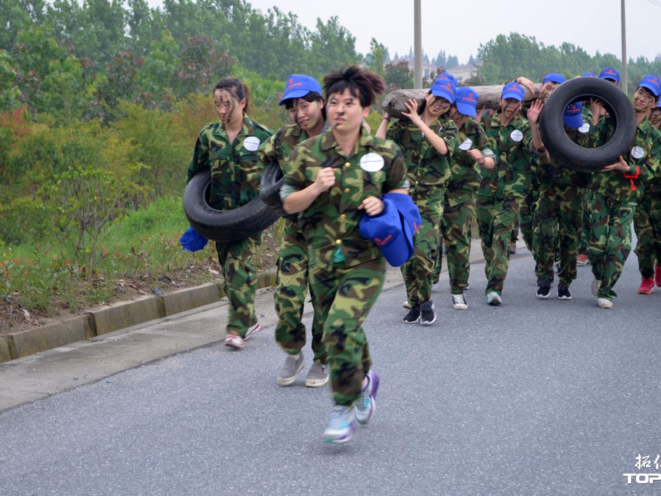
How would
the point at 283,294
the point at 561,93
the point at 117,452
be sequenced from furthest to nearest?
the point at 561,93 > the point at 283,294 > the point at 117,452

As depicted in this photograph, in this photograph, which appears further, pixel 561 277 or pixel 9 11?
pixel 9 11

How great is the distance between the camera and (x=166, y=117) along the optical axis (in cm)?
1790

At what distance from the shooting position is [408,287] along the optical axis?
8.14 m

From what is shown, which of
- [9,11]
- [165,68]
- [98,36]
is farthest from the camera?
[98,36]

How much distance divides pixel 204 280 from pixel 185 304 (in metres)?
0.67

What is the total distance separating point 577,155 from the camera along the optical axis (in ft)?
28.1

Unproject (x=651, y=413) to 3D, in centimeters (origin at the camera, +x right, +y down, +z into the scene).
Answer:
(180, 93, 538)

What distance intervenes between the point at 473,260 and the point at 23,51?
20.1m

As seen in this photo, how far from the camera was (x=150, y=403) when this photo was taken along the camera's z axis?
5705 millimetres

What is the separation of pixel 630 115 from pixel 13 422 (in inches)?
231

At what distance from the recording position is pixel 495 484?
427 centimetres

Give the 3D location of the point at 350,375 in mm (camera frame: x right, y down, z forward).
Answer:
(99, 625, 4718)

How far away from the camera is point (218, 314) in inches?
339

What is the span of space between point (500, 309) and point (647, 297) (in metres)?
1.67

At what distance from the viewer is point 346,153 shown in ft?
15.9

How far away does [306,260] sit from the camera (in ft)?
19.6

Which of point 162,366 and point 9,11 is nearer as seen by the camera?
point 162,366

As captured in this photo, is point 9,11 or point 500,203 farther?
point 9,11

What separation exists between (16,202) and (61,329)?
204 inches

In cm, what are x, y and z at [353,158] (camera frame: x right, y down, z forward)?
(12, -45, 484)

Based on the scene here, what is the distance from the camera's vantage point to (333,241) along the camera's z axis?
4.89 meters

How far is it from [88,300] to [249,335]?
4.84 ft
